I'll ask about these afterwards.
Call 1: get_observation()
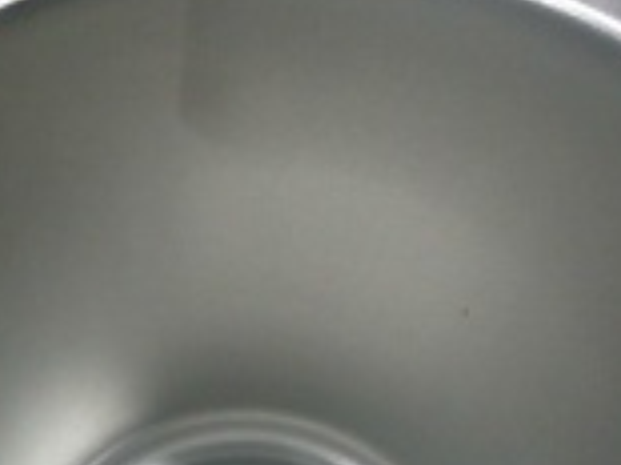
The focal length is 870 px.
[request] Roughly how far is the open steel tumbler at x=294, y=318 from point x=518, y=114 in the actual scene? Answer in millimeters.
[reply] 40 mm
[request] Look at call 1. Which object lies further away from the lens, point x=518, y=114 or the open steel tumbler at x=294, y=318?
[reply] The open steel tumbler at x=294, y=318
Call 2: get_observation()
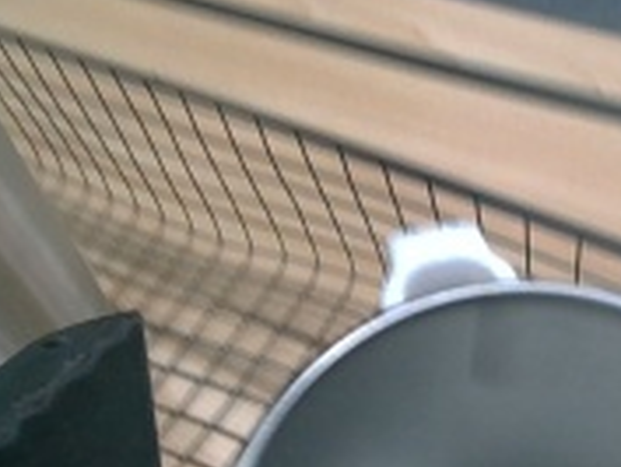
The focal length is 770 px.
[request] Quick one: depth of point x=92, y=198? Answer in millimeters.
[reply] 325 mm
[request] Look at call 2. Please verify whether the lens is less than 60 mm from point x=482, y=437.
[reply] No
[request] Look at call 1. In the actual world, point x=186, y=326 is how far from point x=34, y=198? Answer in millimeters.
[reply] 31 mm
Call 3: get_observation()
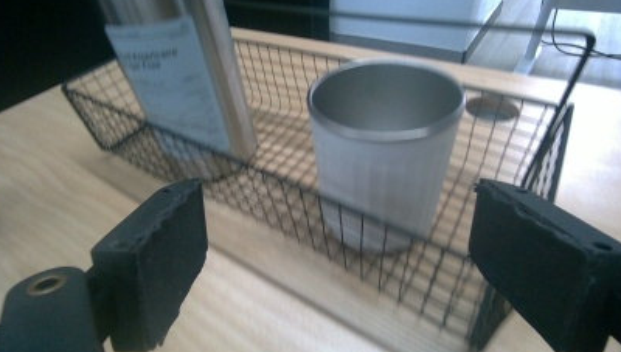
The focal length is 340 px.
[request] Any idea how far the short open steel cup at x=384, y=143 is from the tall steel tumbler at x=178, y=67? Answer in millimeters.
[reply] 155 mm
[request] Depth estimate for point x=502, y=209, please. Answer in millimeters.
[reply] 82 mm
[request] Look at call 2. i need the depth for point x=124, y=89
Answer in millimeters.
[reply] 373 mm
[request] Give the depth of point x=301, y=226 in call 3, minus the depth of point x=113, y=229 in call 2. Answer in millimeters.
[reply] -53 mm
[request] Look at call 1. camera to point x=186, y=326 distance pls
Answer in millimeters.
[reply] 116 mm
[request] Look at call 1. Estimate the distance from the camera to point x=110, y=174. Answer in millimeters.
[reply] 99 mm
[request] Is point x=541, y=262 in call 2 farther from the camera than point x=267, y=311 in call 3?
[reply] Yes
